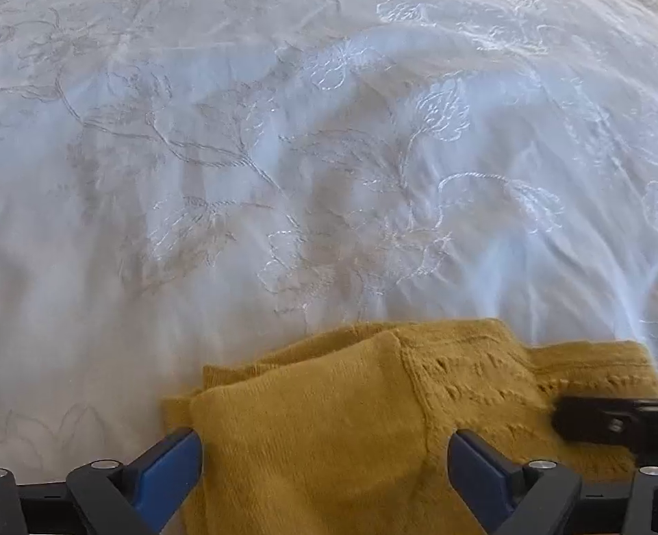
Which lies at the greater depth: point <409, 455> or point <20, 304>? Answer in JSON.
Answer:
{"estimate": "point <20, 304>"}
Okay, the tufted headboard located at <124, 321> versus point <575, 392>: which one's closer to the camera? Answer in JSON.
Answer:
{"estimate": null}
Is a folded yellow knit in the frame? Answer in JSON.
Answer:
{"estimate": true}
